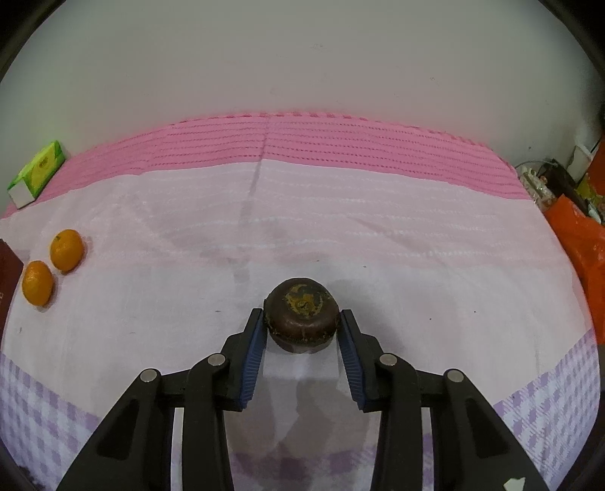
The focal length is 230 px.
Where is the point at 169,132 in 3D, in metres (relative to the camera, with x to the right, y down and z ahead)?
(-0.194, -0.182, 0.270)

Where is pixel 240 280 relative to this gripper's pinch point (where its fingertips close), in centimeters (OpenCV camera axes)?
(-3.7, -2.2, 0.9)

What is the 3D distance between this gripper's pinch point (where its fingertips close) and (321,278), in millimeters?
28

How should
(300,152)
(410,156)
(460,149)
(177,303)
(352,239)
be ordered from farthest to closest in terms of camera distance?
(460,149), (410,156), (300,152), (352,239), (177,303)

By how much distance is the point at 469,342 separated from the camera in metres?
0.120

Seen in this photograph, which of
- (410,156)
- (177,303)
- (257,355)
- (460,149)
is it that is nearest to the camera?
(257,355)

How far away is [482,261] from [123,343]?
0.286 meters

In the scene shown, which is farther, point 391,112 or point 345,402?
point 391,112

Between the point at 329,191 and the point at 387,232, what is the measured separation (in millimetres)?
63

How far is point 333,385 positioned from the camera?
10.6cm

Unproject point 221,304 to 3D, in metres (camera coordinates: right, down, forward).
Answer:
(-0.047, 0.029, 0.130)

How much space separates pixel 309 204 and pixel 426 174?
16.7 centimetres

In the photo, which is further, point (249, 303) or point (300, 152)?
point (300, 152)

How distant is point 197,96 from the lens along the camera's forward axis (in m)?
0.267

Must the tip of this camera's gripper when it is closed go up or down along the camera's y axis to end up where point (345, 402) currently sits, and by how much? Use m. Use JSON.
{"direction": "down", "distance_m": 0.039}

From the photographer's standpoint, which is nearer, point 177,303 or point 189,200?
point 177,303

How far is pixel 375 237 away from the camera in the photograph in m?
0.169

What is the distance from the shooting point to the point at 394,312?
131 mm

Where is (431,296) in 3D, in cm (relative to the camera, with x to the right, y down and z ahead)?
(9.0, 2.8, 14.1)

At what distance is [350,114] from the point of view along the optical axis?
31.2 centimetres

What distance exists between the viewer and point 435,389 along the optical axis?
0.060 m

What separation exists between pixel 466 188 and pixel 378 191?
15.0 cm

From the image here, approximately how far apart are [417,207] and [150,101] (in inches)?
16.00

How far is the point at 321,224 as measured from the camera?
16.9 centimetres

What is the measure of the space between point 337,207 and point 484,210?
196 millimetres

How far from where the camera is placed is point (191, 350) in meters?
0.112

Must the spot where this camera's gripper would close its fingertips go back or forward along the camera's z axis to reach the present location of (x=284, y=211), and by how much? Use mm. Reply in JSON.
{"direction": "forward", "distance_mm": 44}
